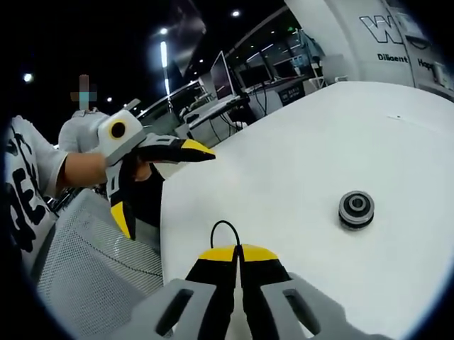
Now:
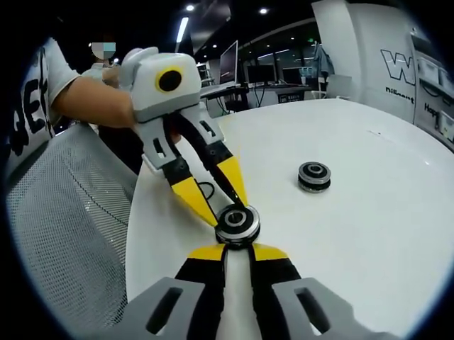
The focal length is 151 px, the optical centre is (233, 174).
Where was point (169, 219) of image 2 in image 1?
hidden
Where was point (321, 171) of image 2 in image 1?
[364, 205]
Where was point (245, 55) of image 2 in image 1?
[233, 61]
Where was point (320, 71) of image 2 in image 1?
[311, 57]
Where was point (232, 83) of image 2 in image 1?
[230, 96]
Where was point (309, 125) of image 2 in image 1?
[327, 128]
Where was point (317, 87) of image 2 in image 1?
[313, 74]
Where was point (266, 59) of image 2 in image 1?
[255, 60]
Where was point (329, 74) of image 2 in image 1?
[320, 57]
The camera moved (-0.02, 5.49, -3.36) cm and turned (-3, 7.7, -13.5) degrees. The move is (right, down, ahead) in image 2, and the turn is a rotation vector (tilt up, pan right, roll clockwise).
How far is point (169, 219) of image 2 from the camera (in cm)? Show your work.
Same point in image 1: hidden, so can't triangulate
Depth ≈ 16.3 cm
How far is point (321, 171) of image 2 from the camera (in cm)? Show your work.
Same point in image 1: (364, 205)
Lens distortion: too large to triangulate
Depth ≈ 15.5 cm
